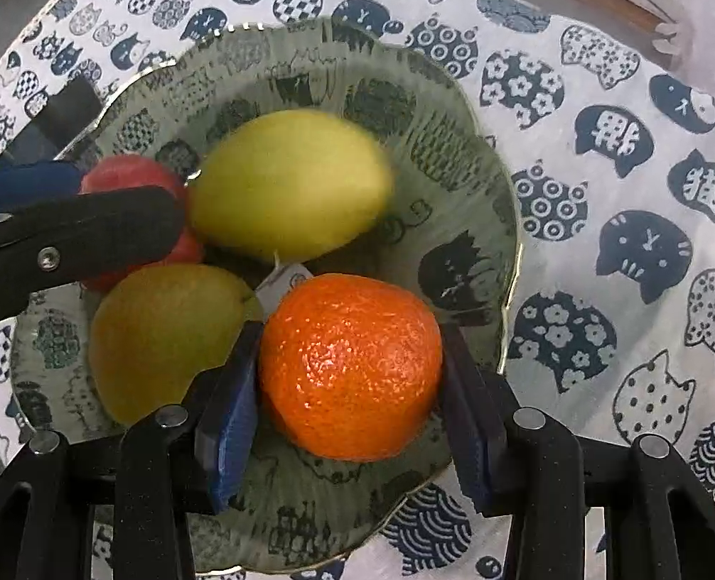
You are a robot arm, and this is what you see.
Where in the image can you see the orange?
(353, 363)
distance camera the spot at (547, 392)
147 millimetres.
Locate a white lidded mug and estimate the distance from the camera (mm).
Not in the image.
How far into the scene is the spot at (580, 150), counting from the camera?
171 millimetres.
